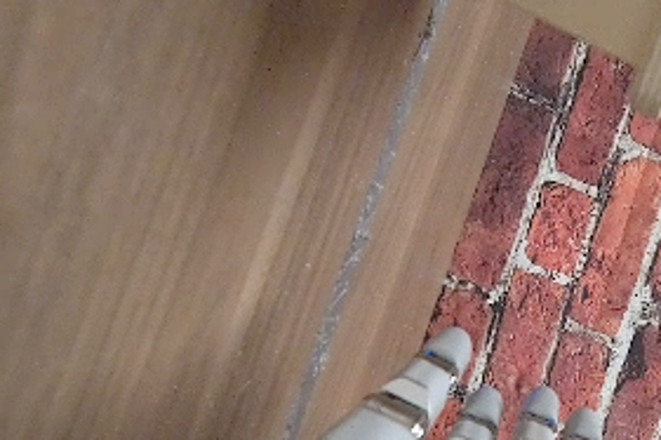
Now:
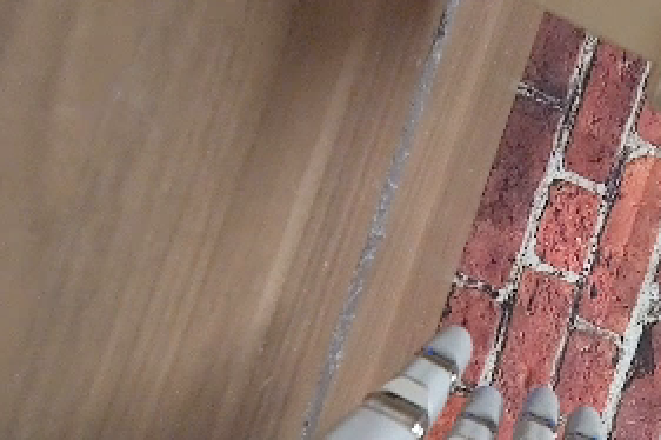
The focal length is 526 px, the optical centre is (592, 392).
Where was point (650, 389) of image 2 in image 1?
[641, 392]
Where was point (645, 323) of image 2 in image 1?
[637, 325]
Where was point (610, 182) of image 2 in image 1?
[602, 184]
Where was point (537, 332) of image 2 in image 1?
[528, 335]
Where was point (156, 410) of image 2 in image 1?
[127, 413]
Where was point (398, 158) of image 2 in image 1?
[384, 159]
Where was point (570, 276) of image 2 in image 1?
[561, 278]
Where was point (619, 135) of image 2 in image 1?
[612, 137]
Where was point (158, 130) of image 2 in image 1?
[127, 129]
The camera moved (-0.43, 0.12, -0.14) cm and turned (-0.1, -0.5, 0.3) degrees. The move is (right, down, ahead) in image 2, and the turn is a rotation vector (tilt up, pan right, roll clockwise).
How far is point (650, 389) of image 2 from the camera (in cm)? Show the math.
In image 1: (641, 392)
Lens distortion: small
Without the rotation = (641, 392) rotated by (0.1, 0.5, -0.3) degrees = (646, 391)
Disparity in x = 646 - 650 = -4 px, too small to triangulate
Estimated depth ~ 56.2 cm
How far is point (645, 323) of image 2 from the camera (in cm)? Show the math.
In image 1: (637, 325)
Lens distortion: small
Without the rotation = (637, 325) rotated by (0.1, 0.5, -0.3) degrees = (641, 324)
Disparity in x = 641 - 645 = -4 px, too small to triangulate
Estimated depth ~ 55.9 cm
